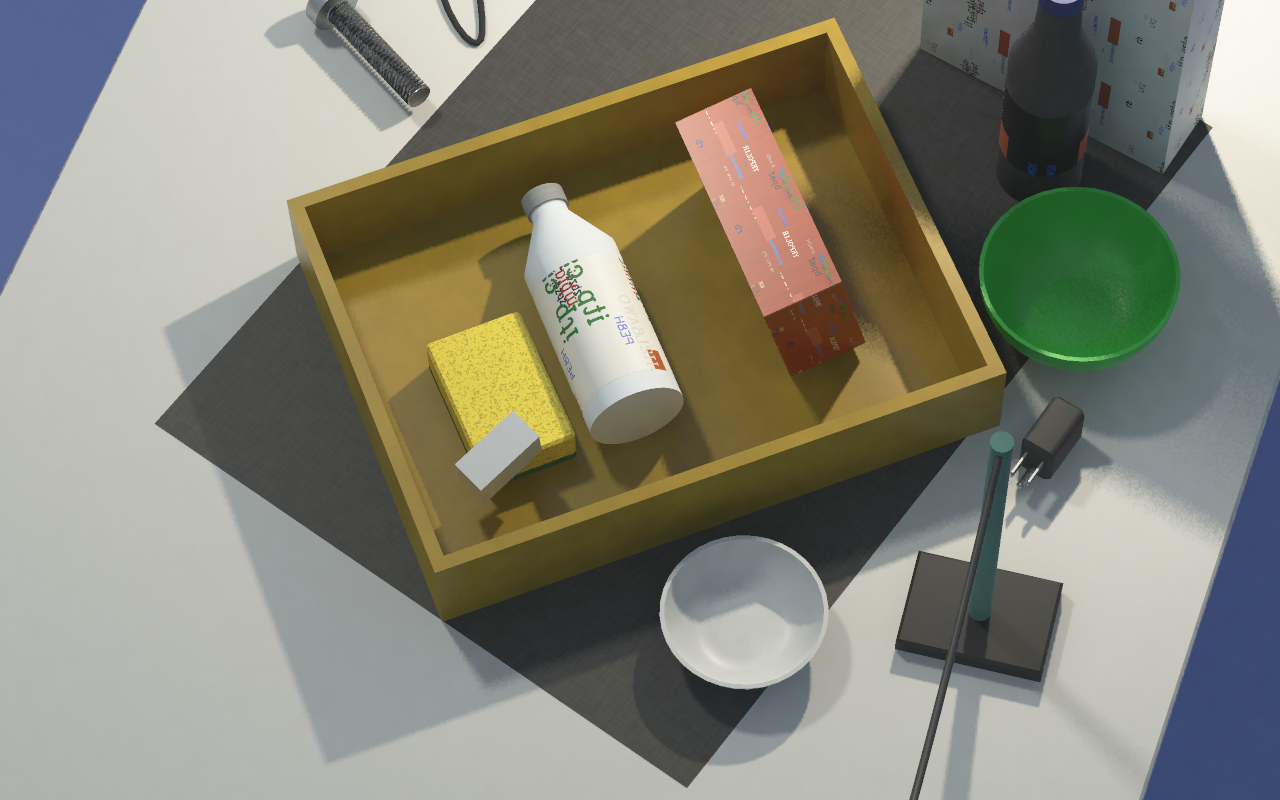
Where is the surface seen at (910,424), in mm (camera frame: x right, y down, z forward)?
(179, 16, 2679)

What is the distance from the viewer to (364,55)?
2.85 m

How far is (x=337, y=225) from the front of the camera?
277.2 cm

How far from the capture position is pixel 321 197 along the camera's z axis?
273.9 centimetres

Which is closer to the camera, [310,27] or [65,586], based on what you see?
[65,586]

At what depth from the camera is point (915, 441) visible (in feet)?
8.87

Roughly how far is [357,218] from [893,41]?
0.41 metres

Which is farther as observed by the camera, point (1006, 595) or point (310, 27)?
point (310, 27)

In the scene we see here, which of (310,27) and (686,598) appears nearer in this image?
(686,598)

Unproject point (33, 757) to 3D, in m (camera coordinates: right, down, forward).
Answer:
(-0.394, 0.232, 2.631)

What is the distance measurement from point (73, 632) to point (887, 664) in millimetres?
537

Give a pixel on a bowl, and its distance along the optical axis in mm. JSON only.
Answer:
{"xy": [1079, 278], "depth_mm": 2780}

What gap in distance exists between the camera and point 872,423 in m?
2.66

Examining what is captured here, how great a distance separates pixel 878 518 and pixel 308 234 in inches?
16.85

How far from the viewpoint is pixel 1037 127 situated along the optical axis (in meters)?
2.72

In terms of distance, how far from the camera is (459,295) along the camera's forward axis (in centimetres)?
278.4

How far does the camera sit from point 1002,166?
9.184 feet

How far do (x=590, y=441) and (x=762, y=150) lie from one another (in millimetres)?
227
